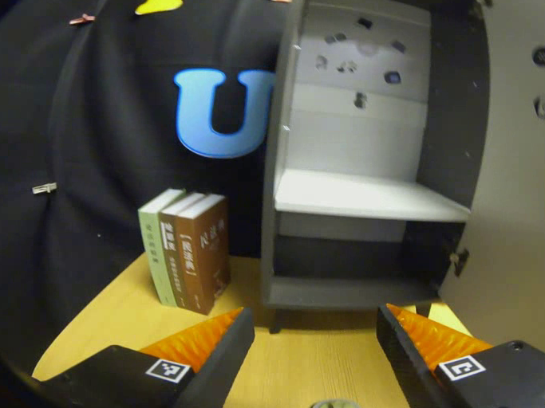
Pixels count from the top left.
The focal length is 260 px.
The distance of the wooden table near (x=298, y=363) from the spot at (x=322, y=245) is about 31.9 centimetres.
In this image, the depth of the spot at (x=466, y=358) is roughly 6.1 centimetres.
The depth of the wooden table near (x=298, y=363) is 38.8 centimetres.
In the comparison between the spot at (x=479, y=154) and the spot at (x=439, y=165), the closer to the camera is the spot at (x=479, y=154).
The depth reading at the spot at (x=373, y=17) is 48.2 centimetres.
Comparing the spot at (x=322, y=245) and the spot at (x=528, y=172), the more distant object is the spot at (x=322, y=245).
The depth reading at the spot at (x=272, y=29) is 61.2 centimetres.
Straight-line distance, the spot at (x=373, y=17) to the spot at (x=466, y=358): 80.7 centimetres.
